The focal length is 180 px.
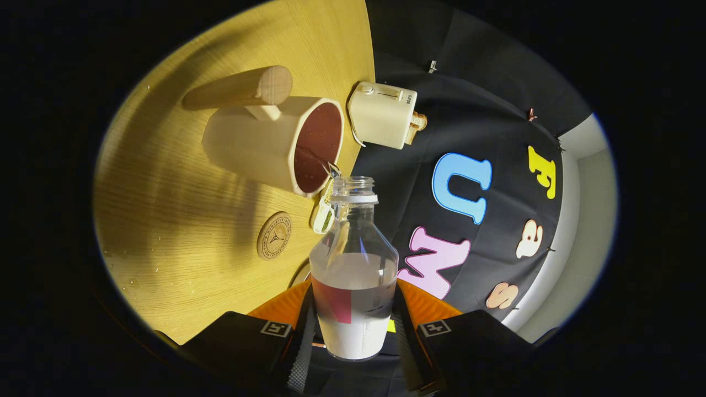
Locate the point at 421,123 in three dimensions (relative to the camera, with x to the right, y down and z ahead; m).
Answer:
(0.182, -0.270, 0.448)

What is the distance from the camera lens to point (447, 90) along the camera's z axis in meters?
0.708

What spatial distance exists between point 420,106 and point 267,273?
38.10 inches

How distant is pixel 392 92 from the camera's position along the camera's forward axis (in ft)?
1.124

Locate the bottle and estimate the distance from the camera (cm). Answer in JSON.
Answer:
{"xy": [353, 276], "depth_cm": 9.4}

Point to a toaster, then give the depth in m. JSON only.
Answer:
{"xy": [383, 114], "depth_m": 0.367}

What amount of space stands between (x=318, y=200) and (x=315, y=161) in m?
0.263

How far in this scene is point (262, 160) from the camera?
79mm

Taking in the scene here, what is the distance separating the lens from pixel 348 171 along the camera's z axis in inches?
24.89

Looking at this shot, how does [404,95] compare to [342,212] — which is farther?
[404,95]

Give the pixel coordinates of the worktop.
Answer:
[182,220]

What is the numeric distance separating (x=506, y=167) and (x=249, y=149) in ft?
3.389

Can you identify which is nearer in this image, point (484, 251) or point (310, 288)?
point (310, 288)

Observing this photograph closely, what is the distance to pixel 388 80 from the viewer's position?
2.453ft

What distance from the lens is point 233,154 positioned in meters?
0.086

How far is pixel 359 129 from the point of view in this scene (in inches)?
18.32

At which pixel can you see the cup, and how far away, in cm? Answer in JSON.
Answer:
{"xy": [276, 143], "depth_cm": 7.3}

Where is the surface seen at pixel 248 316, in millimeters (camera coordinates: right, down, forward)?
(-59, 68, 64)

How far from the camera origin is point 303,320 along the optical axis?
0.078 m

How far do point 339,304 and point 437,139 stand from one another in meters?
0.839
